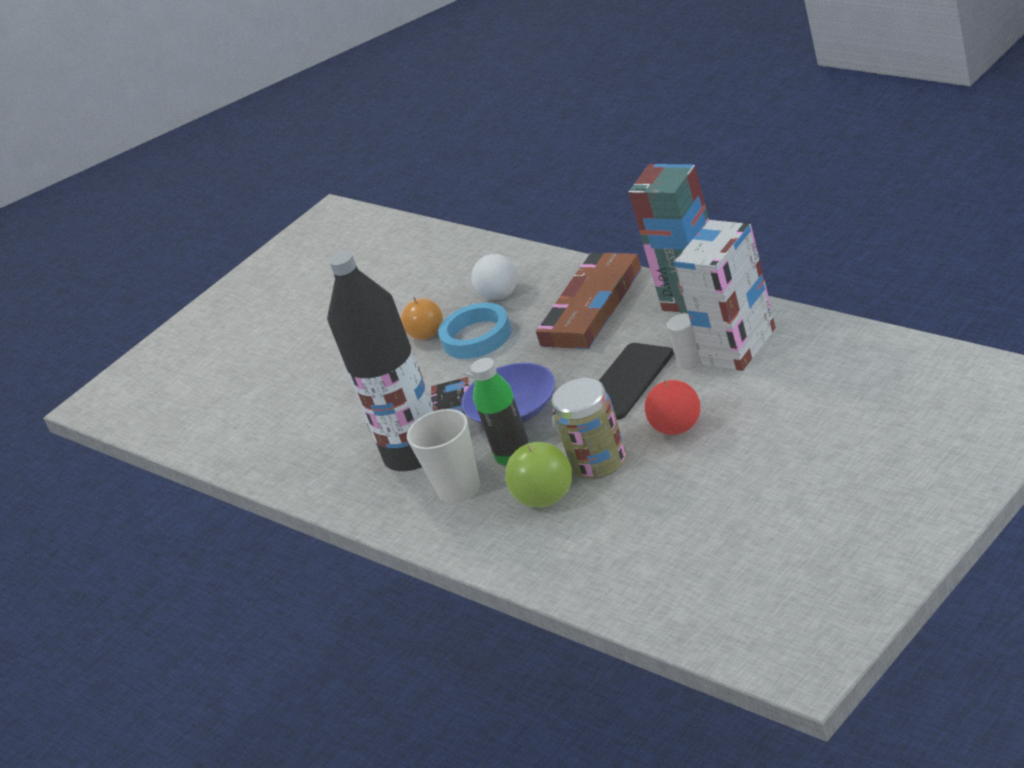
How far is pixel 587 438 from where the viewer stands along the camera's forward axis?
251.3 cm

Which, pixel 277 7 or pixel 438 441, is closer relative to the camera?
pixel 438 441

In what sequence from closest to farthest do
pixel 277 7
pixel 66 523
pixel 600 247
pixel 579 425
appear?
pixel 579 425 → pixel 66 523 → pixel 600 247 → pixel 277 7

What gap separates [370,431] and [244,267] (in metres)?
0.578

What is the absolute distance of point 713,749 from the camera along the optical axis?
3017mm

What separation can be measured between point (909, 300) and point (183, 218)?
1.869m

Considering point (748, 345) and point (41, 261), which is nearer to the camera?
point (748, 345)

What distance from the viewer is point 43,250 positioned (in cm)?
491.7

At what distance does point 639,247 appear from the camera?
419.1 cm

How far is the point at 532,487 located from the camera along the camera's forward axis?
2.494 m

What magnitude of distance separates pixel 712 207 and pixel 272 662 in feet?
4.632

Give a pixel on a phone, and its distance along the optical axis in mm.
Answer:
[633,374], 2701 mm

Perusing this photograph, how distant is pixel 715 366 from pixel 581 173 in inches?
74.12

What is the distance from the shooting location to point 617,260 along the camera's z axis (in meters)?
2.901

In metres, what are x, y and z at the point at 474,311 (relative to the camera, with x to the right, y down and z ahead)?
(-0.053, -0.103, 2.911)

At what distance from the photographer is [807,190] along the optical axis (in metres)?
4.190

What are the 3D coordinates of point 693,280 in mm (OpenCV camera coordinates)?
(231, -132, 2598)

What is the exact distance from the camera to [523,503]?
2519mm

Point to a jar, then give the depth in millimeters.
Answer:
(588, 428), 2505 millimeters
